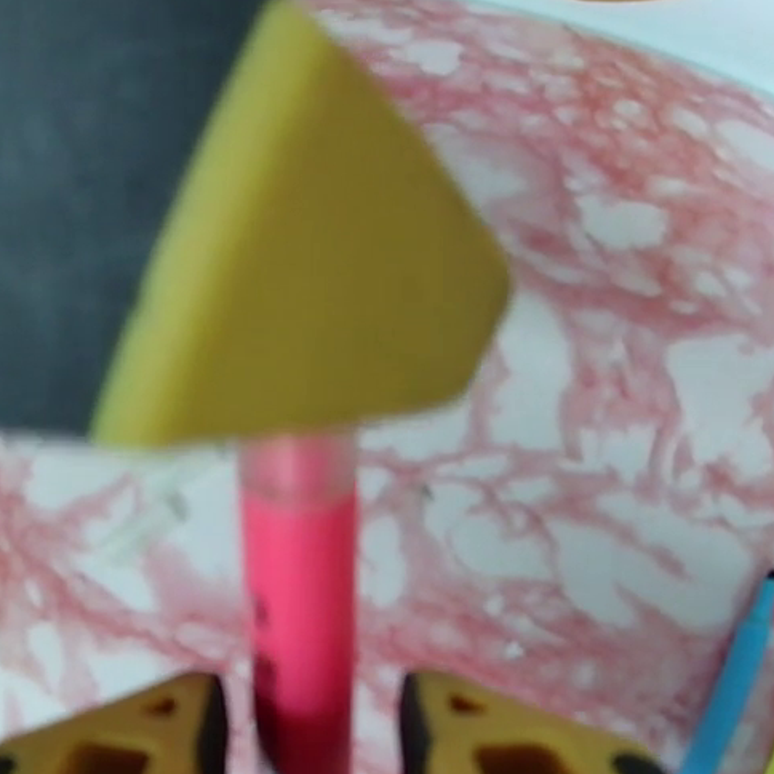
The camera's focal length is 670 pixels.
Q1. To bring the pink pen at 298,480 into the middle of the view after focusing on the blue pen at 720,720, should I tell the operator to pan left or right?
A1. Left

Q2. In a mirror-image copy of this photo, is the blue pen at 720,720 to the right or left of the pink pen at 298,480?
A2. Left

